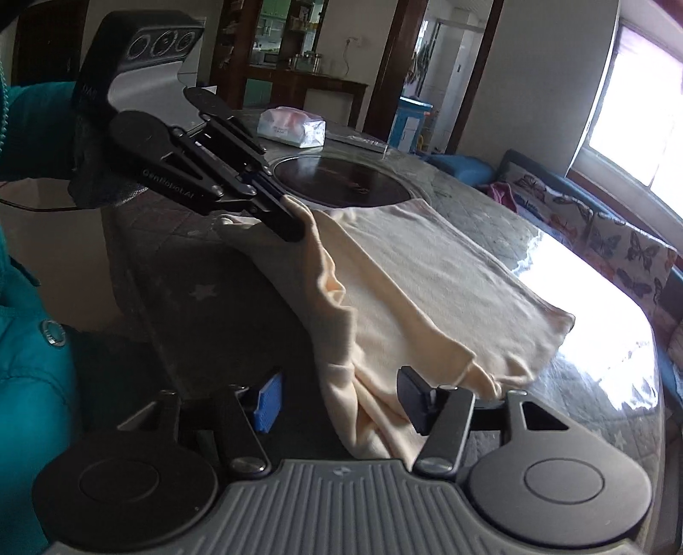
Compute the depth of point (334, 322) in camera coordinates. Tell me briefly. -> Depth: 0.16 m.
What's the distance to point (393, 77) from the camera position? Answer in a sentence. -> The depth is 2.16 m.
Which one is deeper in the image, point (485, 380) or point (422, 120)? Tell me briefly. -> Point (422, 120), I'd say.
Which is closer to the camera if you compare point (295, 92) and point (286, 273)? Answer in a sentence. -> I'd say point (286, 273).
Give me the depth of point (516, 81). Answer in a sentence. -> It's 1.49 m away.
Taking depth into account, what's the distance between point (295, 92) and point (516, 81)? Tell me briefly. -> Best guess: 1.52 m.
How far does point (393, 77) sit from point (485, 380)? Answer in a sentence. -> It's about 2.72 m.
